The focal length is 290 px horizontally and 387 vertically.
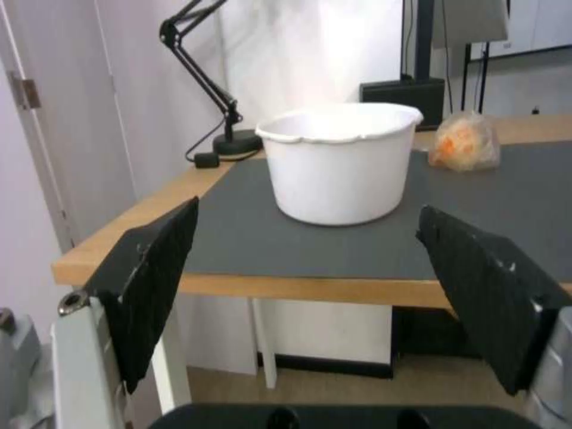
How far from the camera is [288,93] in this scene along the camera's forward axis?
3.038 feet

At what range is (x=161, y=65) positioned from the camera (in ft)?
3.156

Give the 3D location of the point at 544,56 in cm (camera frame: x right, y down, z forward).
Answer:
(227.2, -104.1, 252.7)

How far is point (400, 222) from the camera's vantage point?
0.383m

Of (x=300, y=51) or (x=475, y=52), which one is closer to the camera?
(x=300, y=51)

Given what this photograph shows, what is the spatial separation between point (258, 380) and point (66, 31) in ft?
3.677

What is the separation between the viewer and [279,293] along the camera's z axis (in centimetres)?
33.4

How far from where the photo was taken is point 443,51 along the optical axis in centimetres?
255.4

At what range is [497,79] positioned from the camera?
2.650 meters

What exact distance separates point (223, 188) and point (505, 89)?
3120mm

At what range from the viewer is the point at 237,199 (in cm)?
50.9

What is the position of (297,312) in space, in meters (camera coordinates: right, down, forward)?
(0.051, 0.293, 1.167)

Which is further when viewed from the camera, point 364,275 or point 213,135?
point 213,135

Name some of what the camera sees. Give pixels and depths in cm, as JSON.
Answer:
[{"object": "white bowl", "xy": [339, 159], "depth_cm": 34.8}]

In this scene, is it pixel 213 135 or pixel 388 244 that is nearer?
pixel 388 244

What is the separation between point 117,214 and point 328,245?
35.41 inches

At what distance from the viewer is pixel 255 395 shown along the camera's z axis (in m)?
1.176

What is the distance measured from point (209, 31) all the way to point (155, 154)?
0.383m
